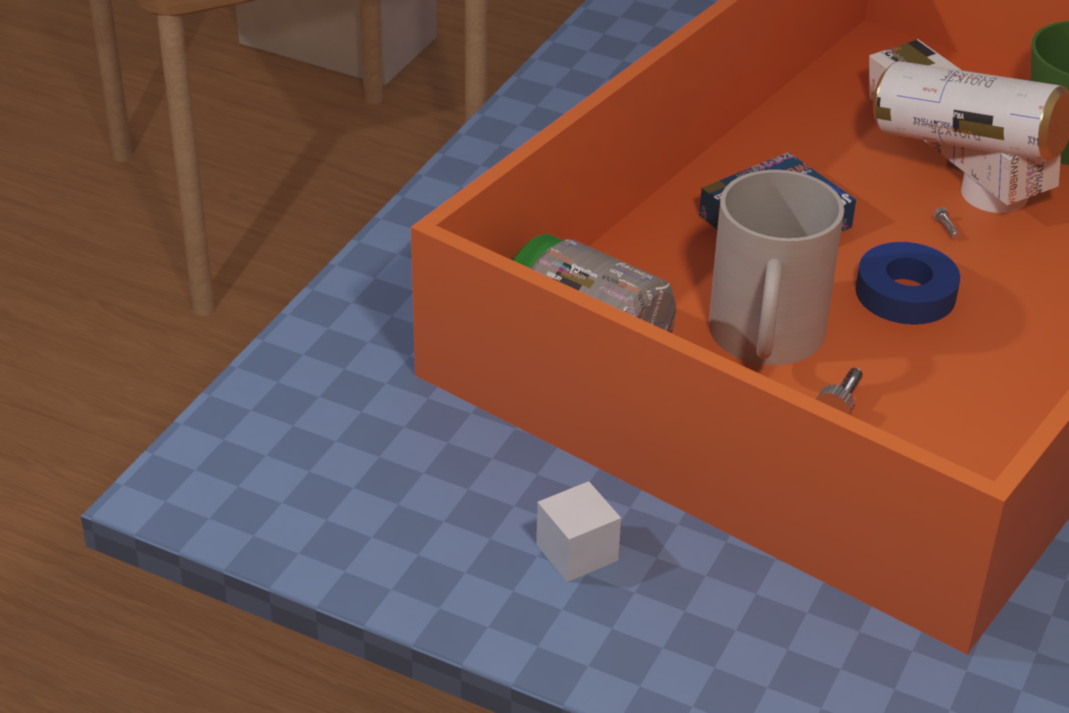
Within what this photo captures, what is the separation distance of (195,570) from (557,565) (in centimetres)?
21.4

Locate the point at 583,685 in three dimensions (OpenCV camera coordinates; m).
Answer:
(0.027, 0.182, 1.065)

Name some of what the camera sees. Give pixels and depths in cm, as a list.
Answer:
- can [973,110]: 135.2 cm

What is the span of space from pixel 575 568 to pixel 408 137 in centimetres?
172.5

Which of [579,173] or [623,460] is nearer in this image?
[623,460]

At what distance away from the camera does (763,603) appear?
111.5 cm

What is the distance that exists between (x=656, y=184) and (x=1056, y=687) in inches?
20.12

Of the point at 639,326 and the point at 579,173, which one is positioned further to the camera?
the point at 579,173

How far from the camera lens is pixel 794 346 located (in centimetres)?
126.9

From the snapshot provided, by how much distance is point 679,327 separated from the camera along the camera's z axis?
51.34 inches

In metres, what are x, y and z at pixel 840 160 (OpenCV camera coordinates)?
(0.232, -0.149, 1.463)

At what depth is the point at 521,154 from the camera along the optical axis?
1253mm

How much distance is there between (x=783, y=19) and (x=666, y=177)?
0.170 metres

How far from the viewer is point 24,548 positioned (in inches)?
83.90

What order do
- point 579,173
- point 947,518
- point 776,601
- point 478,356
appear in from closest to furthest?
point 947,518 → point 776,601 → point 478,356 → point 579,173

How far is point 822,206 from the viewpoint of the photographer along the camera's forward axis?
4.158 ft

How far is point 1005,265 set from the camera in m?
1.364

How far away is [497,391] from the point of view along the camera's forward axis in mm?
1221
